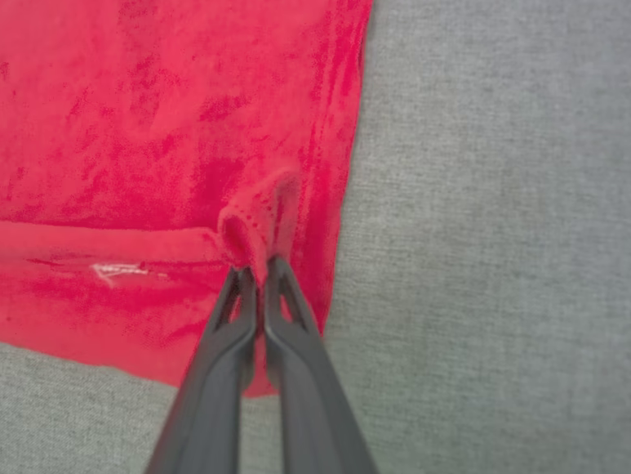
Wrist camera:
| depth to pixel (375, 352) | 5.8 in. |
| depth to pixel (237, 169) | 6.1 in. |
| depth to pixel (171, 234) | 6.0 in. |
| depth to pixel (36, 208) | 6.2 in. |
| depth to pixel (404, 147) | 6.2 in. |
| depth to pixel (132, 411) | 5.8 in. |
